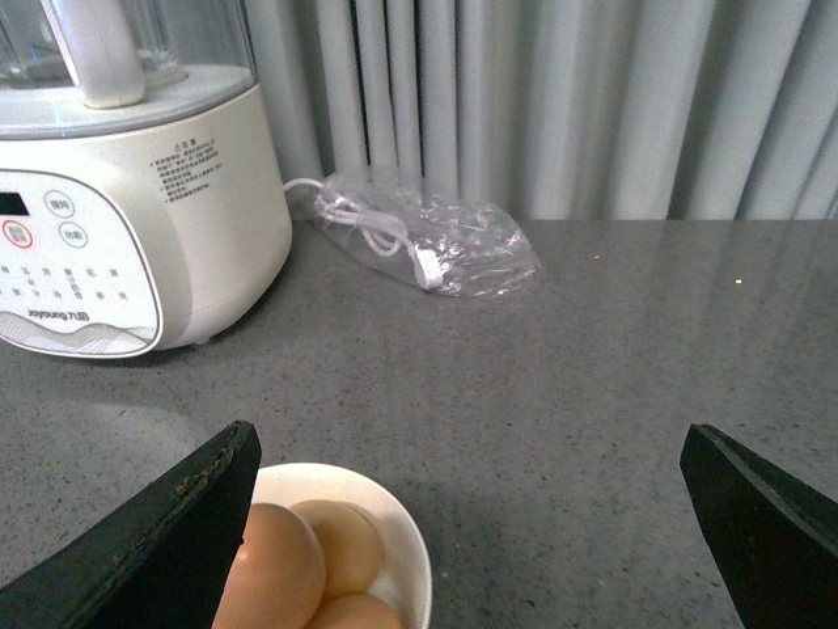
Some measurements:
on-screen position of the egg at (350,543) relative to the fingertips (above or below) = below
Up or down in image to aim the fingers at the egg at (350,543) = down
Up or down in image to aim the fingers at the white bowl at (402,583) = down
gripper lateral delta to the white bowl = left: 15 mm
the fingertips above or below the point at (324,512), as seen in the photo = above
